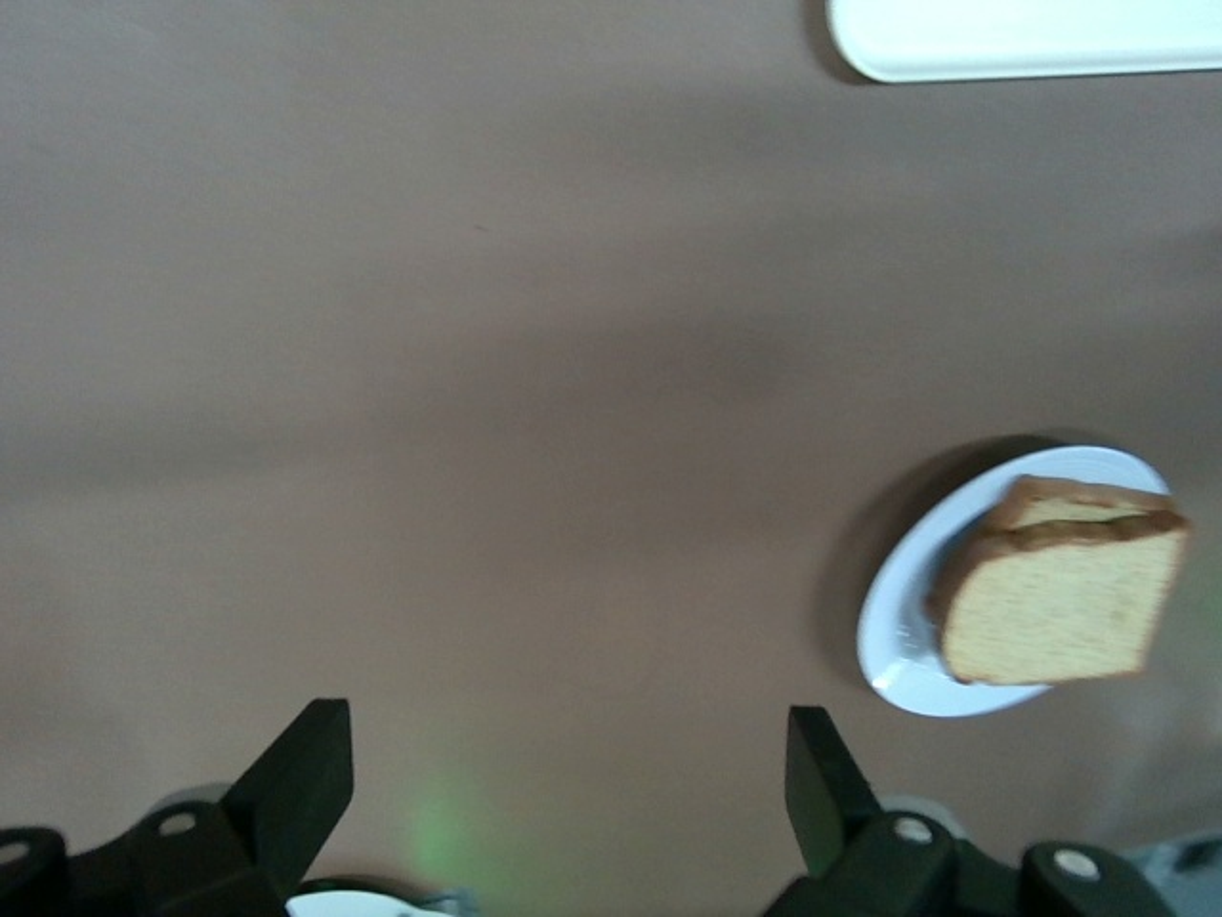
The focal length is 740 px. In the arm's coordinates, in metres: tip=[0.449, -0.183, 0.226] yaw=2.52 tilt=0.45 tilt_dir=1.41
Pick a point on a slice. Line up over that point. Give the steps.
Slice: pixel (1033, 501)
Going straight down, the gripper lands at: (493, 376)
Offset right in the image ≈ 0.296 m
Offset up in the image ≈ -0.089 m
Image right, in the arm's axes = (cos(yaw), sin(yaw)) = (cos(2.52), sin(2.52)) = (-0.813, 0.582)
Image up, in the arm's axes = (-sin(yaw), cos(yaw)) = (-0.582, -0.813)
Move = offset right · image right + offset up · image up = 0.296 · (-0.813, 0.582) + (-0.089) · (-0.582, -0.813) = (-0.189, 0.245) m
Target = tip + move = (0.449, -0.183) + (-0.189, 0.245) = (0.260, 0.062) m
Length of the move = √((-0.189)² + 0.245²) = 0.309 m
Lined up before the move (within 0.02 m)? 0.309 ≥ 0.02, so no
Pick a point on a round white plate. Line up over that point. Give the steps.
Round white plate: pixel (898, 640)
Going straight down, the gripper lands at: (493, 376)
Offset right in the image ≈ 0.246 m
Offset up in the image ≈ -0.204 m
Image right, in the arm's axes = (cos(yaw), sin(yaw)) = (cos(2.52), sin(2.52)) = (-0.813, 0.582)
Image up, in the arm's axes = (-sin(yaw), cos(yaw)) = (-0.582, -0.813)
Move = offset right · image right + offset up · image up = 0.246 · (-0.813, 0.582) + (-0.204) · (-0.582, -0.813) = (-0.081, 0.309) m
Target = tip + move = (0.449, -0.183) + (-0.081, 0.309) = (0.368, 0.126) m
Length of the move = √((-0.081)² + 0.309²) = 0.319 m
Lined up before the move (within 0.02 m)? 0.319 ≥ 0.02, so no
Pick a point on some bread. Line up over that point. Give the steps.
Bread: pixel (1058, 600)
Going straight down, the gripper lands at: (493, 376)
Offset right in the image ≈ 0.319 m
Offset up in the image ≈ -0.153 m
Image right, in the arm's axes = (cos(yaw), sin(yaw)) = (cos(2.52), sin(2.52)) = (-0.813, 0.582)
Image up, in the arm's axes = (-sin(yaw), cos(yaw)) = (-0.582, -0.813)
Move = offset right · image right + offset up · image up = 0.319 · (-0.813, 0.582) + (-0.153) · (-0.582, -0.813) = (-0.170, 0.310) m
Target = tip + move = (0.449, -0.183) + (-0.170, 0.310) = (0.279, 0.127) m
Length of the move = √((-0.170)² + 0.310²) = 0.354 m
Lined up before the move (within 0.02 m)? 0.354 ≥ 0.02, so no
